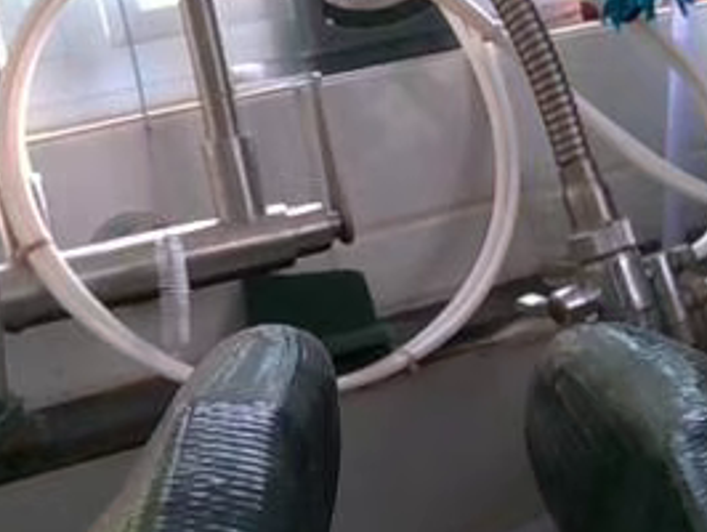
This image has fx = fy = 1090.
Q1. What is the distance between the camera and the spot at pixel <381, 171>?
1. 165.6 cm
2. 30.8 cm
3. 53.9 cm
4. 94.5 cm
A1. 3. 53.9 cm

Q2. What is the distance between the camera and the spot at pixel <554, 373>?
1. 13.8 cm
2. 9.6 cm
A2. 2. 9.6 cm

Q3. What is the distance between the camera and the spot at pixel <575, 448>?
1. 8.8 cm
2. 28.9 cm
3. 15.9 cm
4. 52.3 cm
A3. 1. 8.8 cm

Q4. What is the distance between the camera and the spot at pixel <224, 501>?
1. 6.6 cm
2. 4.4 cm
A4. 1. 6.6 cm

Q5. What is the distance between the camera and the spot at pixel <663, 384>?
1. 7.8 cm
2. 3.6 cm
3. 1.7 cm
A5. 1. 7.8 cm

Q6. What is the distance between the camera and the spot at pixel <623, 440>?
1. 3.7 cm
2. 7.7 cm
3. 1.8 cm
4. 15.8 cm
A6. 2. 7.7 cm

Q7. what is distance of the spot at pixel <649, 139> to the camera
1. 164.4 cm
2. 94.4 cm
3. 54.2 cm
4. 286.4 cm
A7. 3. 54.2 cm

